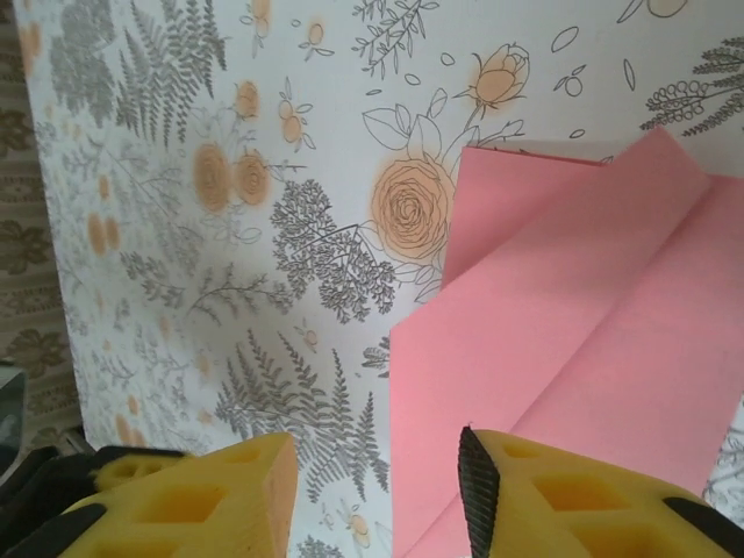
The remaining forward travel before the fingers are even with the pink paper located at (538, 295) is 0.056 m.
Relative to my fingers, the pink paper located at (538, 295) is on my right.
